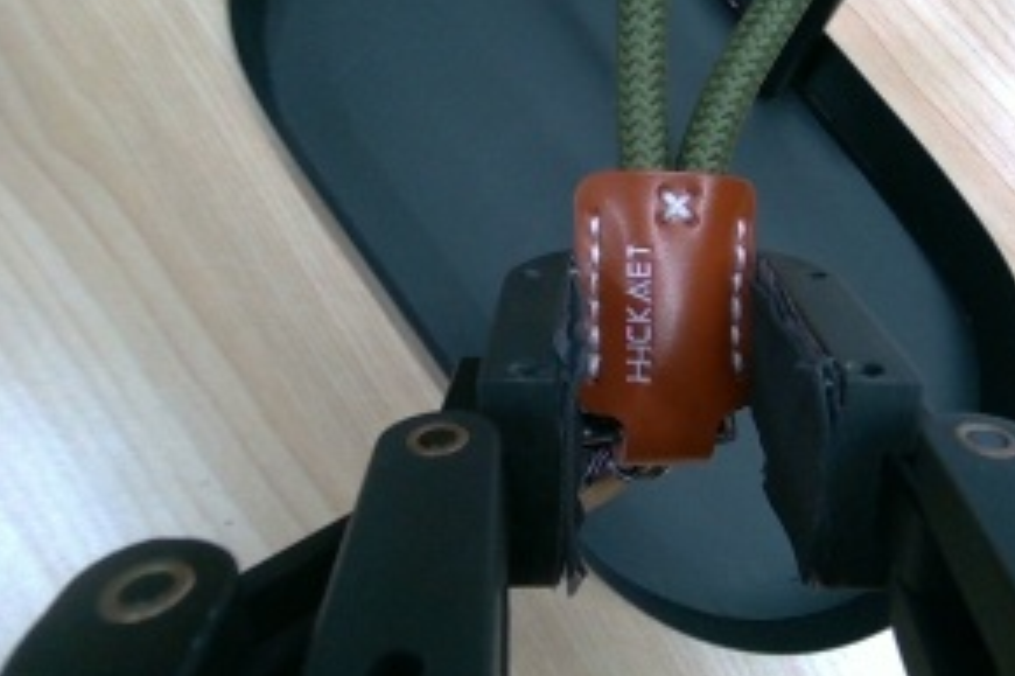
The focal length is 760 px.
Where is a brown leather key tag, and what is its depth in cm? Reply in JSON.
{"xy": [666, 222], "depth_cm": 8.5}
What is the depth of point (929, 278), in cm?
24.9
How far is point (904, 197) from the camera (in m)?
0.247
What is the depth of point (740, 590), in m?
0.227
